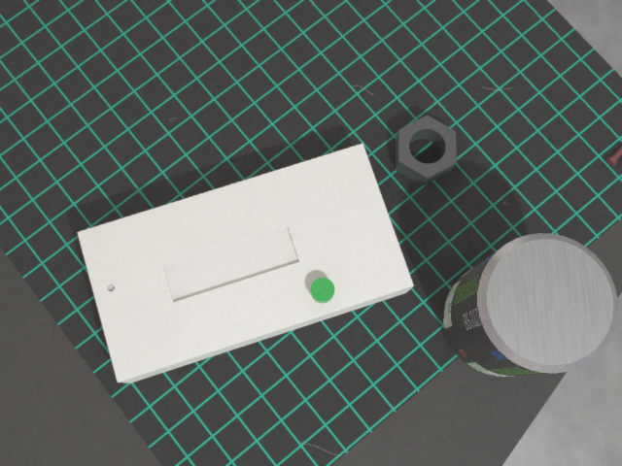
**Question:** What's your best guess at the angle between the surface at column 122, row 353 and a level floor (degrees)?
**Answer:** 0

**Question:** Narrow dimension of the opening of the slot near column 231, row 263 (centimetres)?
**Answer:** 2.4

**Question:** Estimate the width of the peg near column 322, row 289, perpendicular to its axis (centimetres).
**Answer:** 1.5

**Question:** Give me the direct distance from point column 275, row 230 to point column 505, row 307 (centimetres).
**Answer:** 15.6

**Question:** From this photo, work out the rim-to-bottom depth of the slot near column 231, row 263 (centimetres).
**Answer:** 0.4

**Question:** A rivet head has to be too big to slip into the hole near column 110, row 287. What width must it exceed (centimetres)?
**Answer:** 0.5

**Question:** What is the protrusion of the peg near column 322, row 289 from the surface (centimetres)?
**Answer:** 1.0

